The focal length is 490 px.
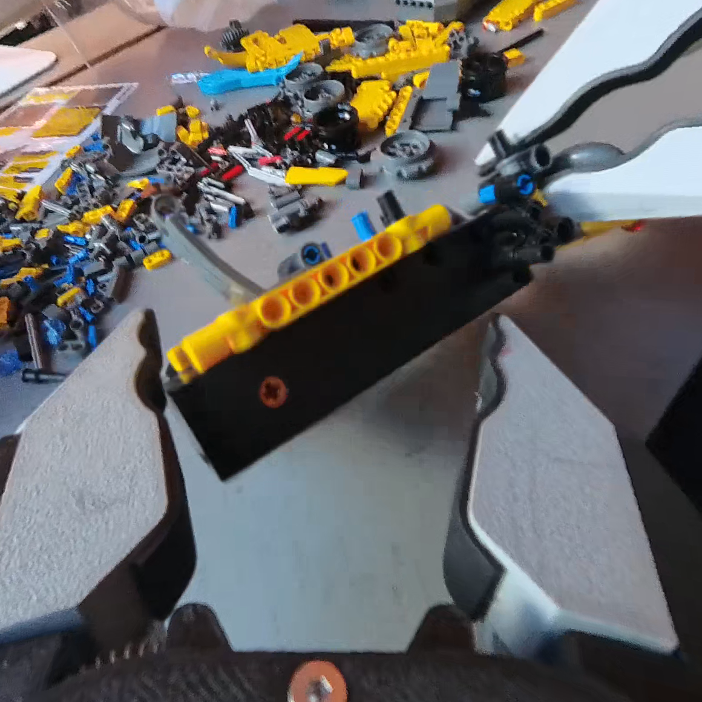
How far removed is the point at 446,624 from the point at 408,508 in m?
0.12

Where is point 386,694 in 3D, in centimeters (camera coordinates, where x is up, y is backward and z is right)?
(-3.5, -5.0, 0.3)

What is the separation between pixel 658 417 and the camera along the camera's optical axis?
18.6cm

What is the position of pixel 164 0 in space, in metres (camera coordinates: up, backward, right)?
(0.301, -0.412, -0.162)

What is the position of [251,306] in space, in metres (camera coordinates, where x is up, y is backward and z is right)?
(0.010, -0.111, -0.023)

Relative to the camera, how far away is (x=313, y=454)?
7.61 inches

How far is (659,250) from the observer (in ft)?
0.77

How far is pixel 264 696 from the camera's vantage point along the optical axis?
1.93 inches

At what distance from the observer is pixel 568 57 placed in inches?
5.15

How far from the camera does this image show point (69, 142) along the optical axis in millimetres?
392

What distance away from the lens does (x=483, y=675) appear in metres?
0.05

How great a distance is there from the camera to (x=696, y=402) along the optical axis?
30.2 cm

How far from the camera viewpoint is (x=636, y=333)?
0.686ft
